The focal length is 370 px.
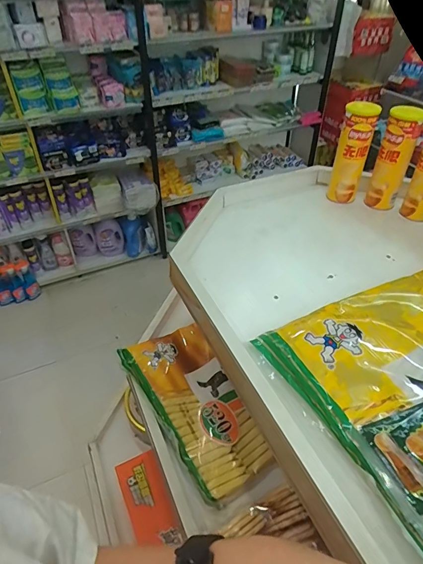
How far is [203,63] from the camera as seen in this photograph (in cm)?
197.9

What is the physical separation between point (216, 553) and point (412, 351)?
0.357 meters

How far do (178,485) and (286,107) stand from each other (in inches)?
99.85

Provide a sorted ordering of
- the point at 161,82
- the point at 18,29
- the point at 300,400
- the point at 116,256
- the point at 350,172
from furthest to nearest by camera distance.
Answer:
1. the point at 116,256
2. the point at 161,82
3. the point at 18,29
4. the point at 350,172
5. the point at 300,400

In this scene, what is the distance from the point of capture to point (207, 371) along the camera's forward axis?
0.825 metres

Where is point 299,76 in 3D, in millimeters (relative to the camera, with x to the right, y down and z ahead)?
(505, -1176, 2139)

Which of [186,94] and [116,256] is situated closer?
[186,94]

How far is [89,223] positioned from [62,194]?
24.9cm

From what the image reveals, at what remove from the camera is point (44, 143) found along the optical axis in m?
1.894

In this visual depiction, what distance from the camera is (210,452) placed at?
692 mm

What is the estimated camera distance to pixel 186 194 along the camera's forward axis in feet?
7.829

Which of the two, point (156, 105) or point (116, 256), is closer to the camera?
point (156, 105)

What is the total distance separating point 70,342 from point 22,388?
34.3 cm

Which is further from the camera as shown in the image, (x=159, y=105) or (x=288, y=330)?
(x=159, y=105)

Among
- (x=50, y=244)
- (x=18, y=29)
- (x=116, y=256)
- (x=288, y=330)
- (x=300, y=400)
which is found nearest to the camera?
(x=300, y=400)

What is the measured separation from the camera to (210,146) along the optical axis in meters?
2.295

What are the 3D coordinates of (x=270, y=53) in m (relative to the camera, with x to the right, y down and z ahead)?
(0.340, -1.320, 2.156)

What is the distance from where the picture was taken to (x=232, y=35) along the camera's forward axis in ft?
6.277

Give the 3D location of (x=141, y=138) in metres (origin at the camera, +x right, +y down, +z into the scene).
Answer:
(-0.389, -0.797, 2.070)

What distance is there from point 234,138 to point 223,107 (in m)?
0.211

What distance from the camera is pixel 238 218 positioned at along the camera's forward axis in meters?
0.824

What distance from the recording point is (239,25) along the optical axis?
186.0cm

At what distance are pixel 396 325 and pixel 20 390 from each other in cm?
205.5
